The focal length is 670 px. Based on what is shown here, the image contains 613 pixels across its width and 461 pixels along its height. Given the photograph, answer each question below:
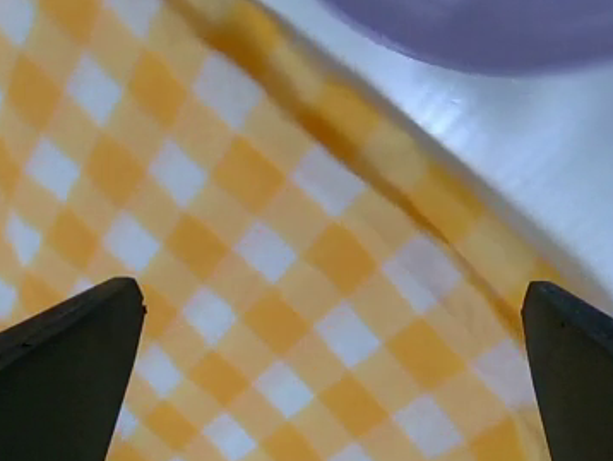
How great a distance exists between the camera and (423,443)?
28.7 centimetres

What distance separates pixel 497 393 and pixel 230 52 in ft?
0.544

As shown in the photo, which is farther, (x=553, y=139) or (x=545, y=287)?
(x=553, y=139)

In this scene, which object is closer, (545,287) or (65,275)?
(545,287)

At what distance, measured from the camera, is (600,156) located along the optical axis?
220 millimetres

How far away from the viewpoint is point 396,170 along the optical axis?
0.812ft

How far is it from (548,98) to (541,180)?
29 mm

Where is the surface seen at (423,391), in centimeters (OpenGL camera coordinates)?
(4.9, -6.6, -27.6)

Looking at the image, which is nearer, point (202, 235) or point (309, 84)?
point (309, 84)

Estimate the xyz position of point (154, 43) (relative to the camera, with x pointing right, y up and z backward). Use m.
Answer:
(-0.060, 0.074, -0.270)

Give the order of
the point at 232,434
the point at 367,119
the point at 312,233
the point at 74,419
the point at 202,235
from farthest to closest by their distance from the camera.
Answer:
the point at 232,434 > the point at 202,235 > the point at 312,233 > the point at 367,119 > the point at 74,419

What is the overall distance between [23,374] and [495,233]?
0.175 m

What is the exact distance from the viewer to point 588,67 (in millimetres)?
198

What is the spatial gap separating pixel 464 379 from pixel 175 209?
14.5cm

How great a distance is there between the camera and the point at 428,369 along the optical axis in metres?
0.269

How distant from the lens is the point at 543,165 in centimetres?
23.0

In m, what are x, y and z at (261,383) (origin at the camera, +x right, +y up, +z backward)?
(-0.021, -0.072, -0.324)

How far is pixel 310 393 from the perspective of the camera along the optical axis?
31.4 centimetres

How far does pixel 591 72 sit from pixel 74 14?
0.207 m

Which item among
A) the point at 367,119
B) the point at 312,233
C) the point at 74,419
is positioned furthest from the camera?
the point at 312,233

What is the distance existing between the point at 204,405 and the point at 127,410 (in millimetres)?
54

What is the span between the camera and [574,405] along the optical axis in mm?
115

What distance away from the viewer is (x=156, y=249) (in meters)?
0.321
